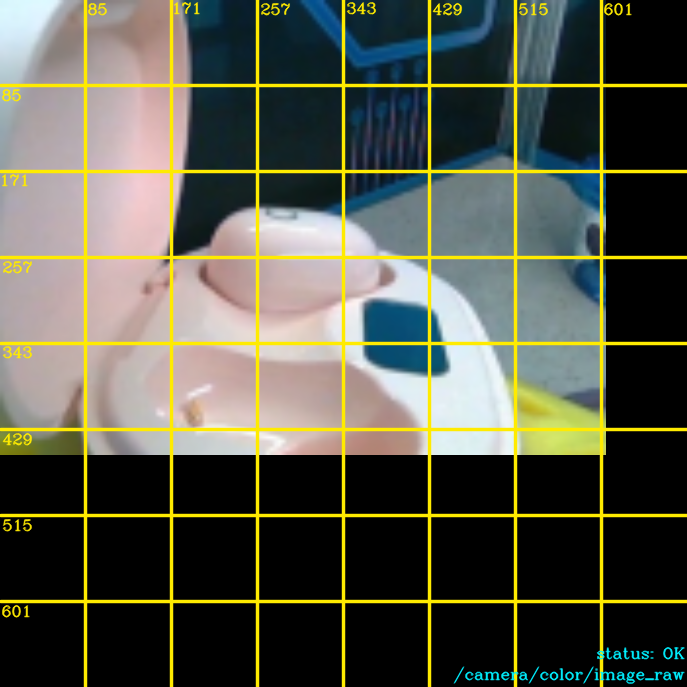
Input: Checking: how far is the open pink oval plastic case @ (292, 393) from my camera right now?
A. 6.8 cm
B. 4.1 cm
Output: A
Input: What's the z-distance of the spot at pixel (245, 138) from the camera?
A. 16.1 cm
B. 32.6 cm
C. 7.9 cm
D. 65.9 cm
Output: D
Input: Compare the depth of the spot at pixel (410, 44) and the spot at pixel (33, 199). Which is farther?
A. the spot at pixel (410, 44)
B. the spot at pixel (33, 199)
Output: A
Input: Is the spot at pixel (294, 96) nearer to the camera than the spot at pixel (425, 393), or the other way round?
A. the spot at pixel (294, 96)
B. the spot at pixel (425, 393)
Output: B
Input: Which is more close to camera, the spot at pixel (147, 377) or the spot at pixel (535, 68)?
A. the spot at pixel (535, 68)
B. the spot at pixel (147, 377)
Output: B
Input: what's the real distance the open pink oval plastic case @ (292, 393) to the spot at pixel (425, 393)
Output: 1.2 cm
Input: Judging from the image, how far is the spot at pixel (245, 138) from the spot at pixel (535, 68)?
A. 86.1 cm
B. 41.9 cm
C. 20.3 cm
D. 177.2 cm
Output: B
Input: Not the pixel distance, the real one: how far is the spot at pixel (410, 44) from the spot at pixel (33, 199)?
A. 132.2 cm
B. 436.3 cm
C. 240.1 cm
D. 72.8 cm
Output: D
